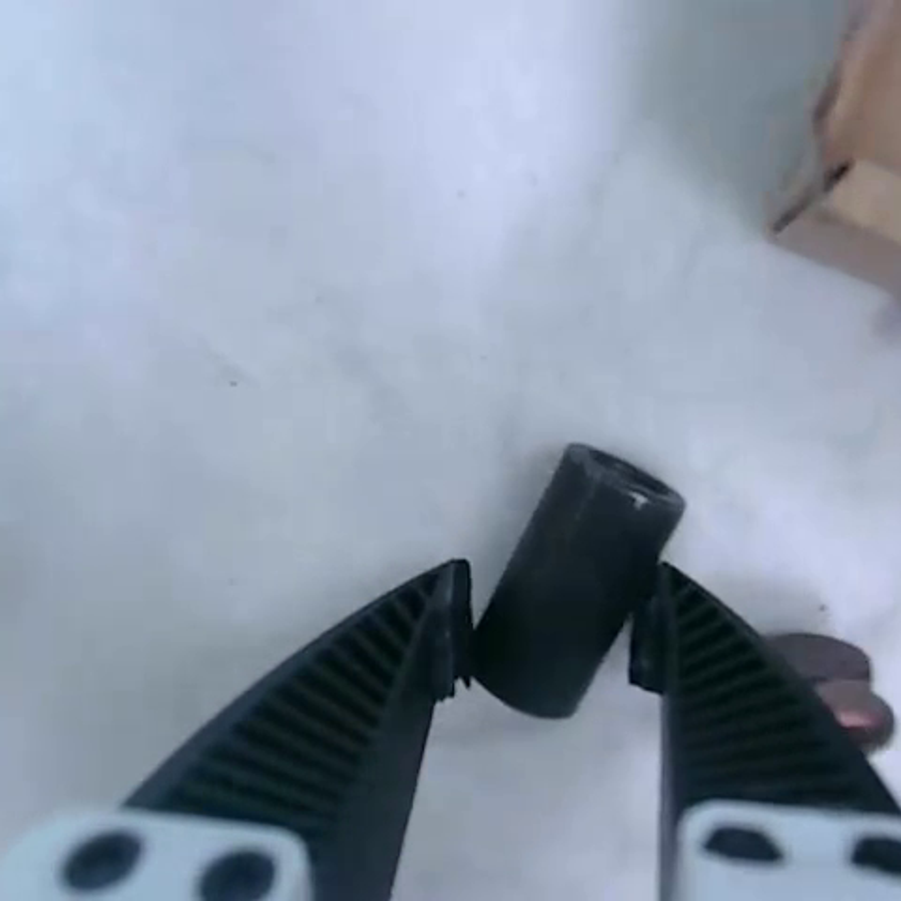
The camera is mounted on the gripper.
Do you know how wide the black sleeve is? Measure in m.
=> 0.019 meters
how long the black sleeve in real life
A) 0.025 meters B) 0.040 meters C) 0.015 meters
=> B)
